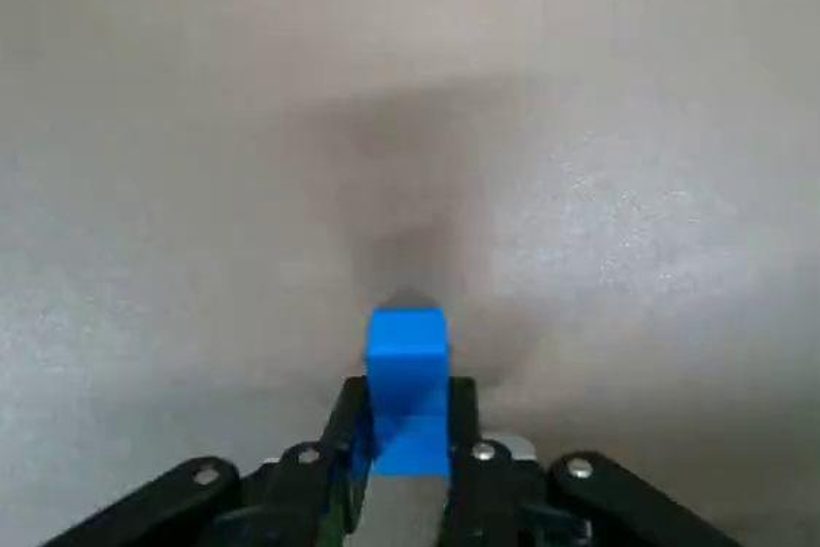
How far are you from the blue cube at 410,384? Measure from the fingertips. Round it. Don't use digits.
Two centimetres.

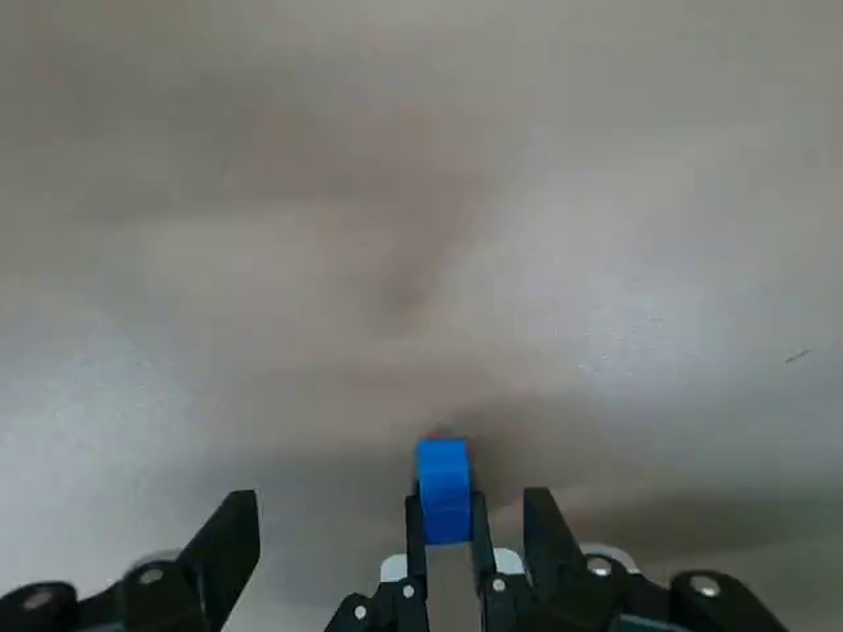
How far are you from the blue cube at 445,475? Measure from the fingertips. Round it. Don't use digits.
Four centimetres.

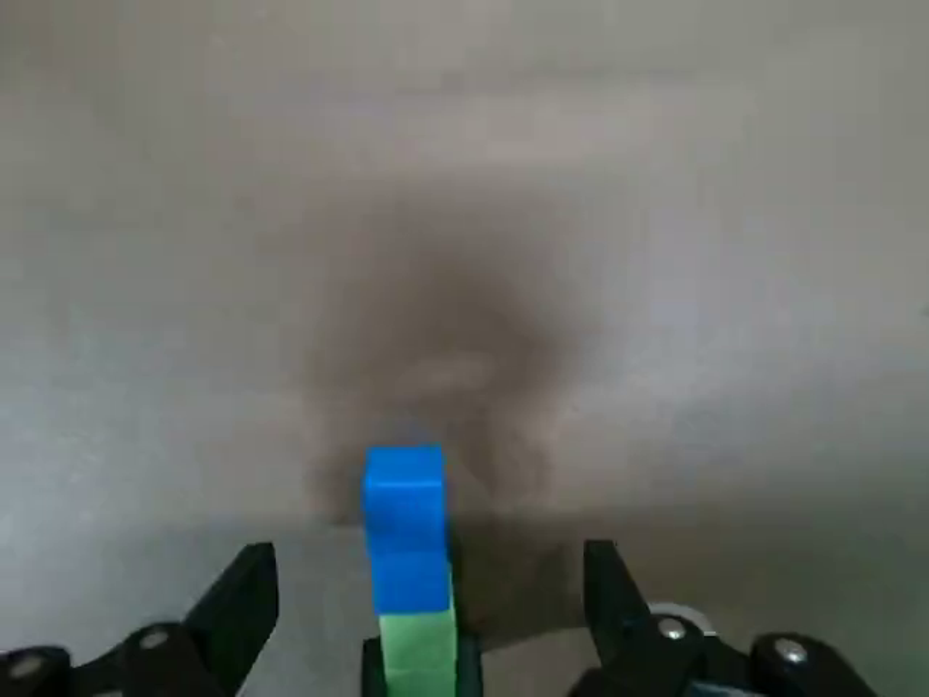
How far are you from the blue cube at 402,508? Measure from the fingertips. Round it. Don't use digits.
Three centimetres.

